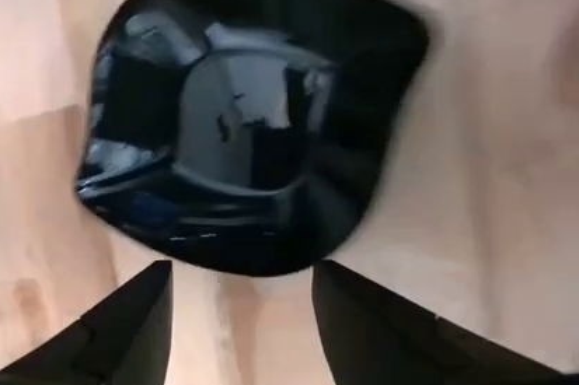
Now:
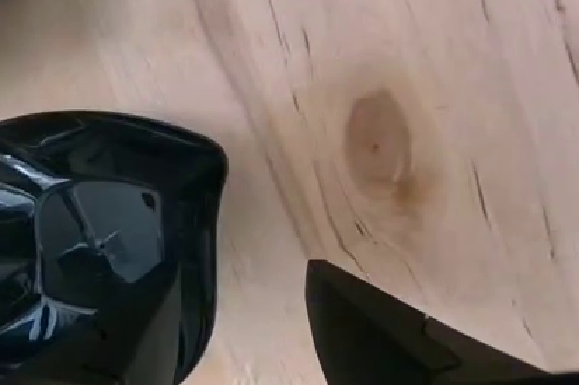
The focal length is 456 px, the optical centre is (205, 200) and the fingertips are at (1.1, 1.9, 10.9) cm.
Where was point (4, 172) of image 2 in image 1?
[175, 22]
